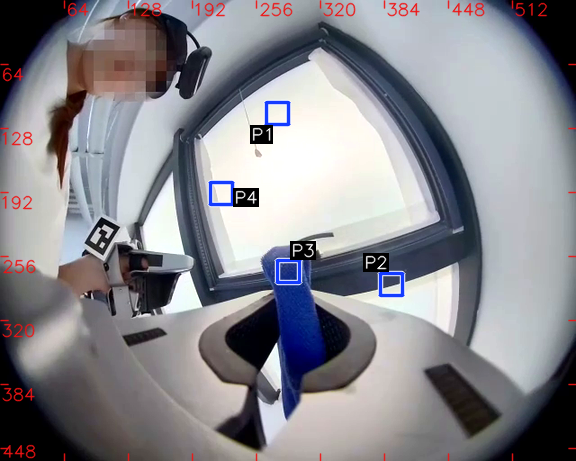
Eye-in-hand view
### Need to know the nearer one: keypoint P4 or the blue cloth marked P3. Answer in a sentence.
Comparing how far keypoint P4 and the blue cloth marked P3 are from the camera, the nearer is the blue cloth marked P3.

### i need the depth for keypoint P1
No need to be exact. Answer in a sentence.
From where the picture was taken, keypoint P1 is about 0.40 metres away.

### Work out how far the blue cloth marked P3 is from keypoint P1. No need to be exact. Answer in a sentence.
The Euclidean distance from the blue cloth marked P3 to keypoint P1 measures 0.55 metres.

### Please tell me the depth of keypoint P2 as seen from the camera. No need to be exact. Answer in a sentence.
Relative to the camera, keypoint P2 sits at a depth of 0.26 metres.

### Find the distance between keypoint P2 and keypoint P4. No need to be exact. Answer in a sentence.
From keypoint P2 to keypoint P4 it is 0.66 metres.

